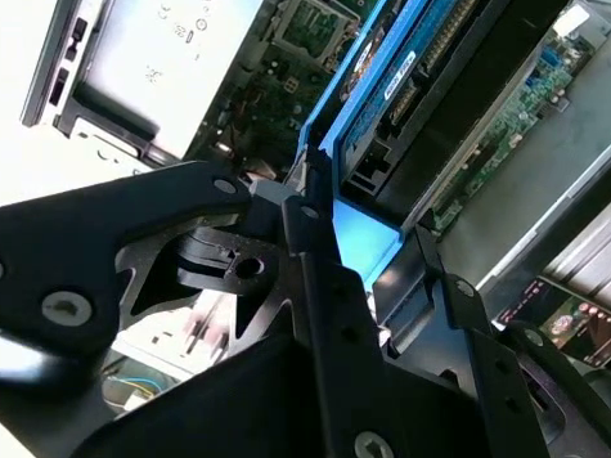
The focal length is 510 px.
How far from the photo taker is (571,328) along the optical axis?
0.580 metres

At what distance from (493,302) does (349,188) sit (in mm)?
268

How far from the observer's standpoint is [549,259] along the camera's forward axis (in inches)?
13.81

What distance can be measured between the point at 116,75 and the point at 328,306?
0.299 metres

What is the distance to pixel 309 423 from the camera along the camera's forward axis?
0.068 metres

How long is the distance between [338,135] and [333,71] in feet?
1.027

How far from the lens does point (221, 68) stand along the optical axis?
1.071 feet

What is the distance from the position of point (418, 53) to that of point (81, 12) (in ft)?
0.824

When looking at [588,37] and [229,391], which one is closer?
[229,391]

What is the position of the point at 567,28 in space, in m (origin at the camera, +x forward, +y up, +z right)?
(0.378, 0.152, 0.199)

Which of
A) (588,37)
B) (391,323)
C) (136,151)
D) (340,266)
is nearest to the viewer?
(340,266)

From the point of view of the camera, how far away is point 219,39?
0.318 metres

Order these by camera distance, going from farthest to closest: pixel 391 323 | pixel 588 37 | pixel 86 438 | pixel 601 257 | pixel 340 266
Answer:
pixel 601 257 > pixel 588 37 > pixel 391 323 > pixel 340 266 > pixel 86 438

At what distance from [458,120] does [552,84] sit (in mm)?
370

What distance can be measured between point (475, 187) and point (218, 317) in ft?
1.085

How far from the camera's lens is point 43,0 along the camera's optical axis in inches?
11.91

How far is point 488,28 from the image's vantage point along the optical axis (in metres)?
0.126

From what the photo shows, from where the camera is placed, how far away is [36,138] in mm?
350

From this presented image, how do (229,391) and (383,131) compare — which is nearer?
(229,391)

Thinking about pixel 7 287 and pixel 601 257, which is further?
pixel 601 257

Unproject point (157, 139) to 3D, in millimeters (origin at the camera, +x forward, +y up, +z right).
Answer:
(351, 61, -100)

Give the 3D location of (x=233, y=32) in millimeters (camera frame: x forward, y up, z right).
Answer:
(315, 120, -44)

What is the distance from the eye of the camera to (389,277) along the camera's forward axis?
0.144 meters
